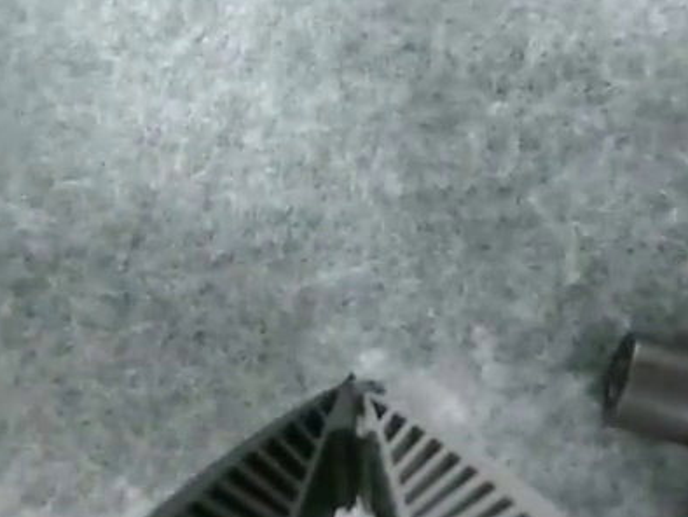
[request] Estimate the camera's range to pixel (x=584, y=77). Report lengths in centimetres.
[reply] 16.1
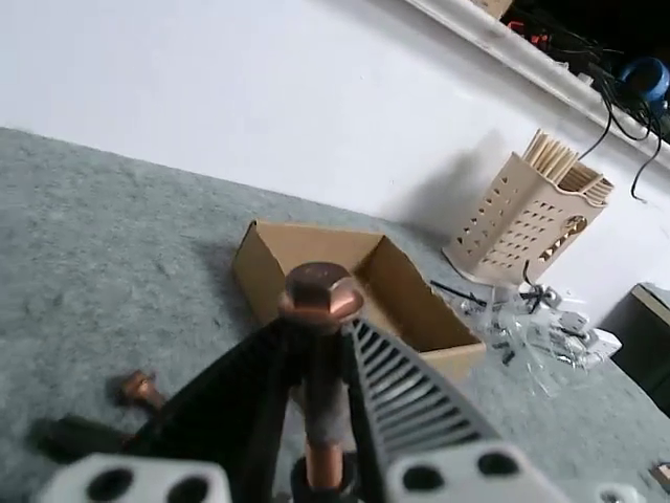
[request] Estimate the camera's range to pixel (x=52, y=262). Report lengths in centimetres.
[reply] 30.0
